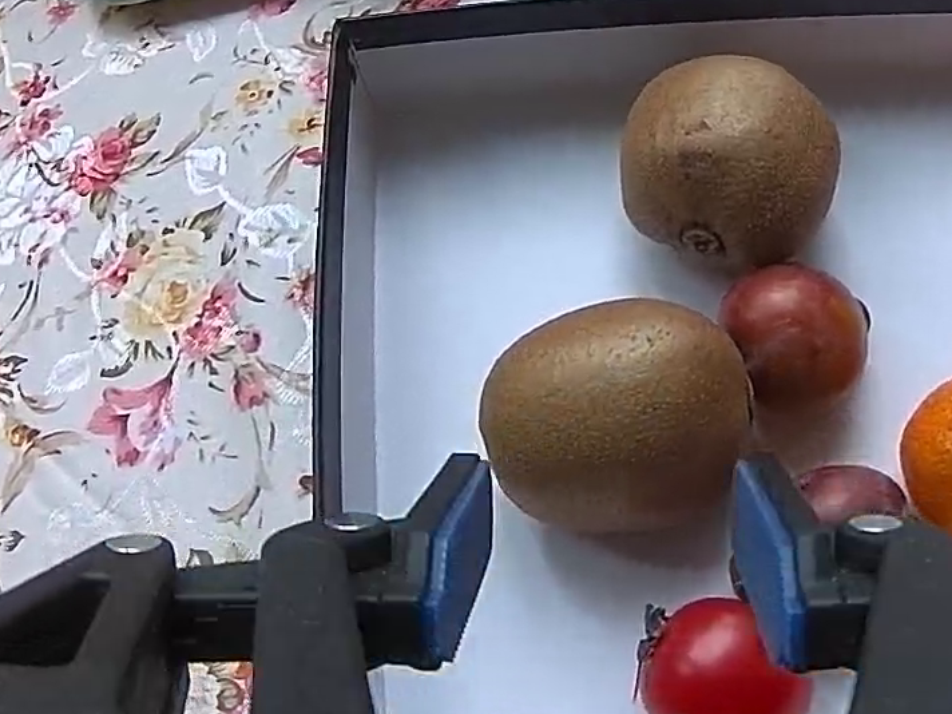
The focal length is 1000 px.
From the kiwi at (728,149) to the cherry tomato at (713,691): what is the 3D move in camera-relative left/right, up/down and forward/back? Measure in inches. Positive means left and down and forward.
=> 0.2, 4.4, -1.3
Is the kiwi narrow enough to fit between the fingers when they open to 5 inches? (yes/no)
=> yes
